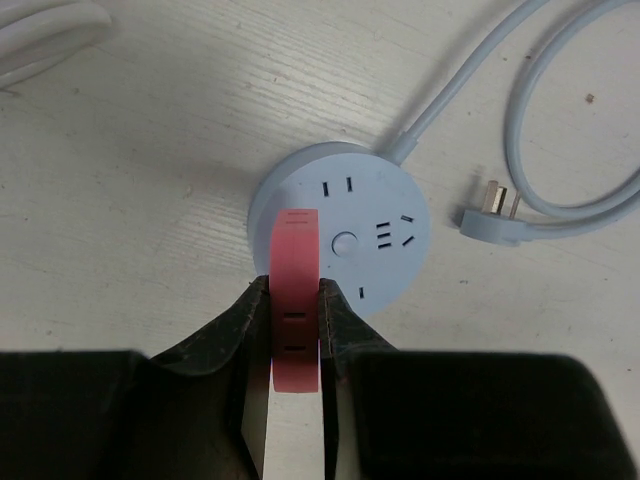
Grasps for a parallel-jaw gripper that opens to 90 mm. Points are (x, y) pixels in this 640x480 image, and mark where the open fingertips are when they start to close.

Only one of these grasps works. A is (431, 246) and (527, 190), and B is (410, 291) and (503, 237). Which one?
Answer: A

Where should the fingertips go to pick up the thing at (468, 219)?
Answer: [[475, 247], [487, 191]]

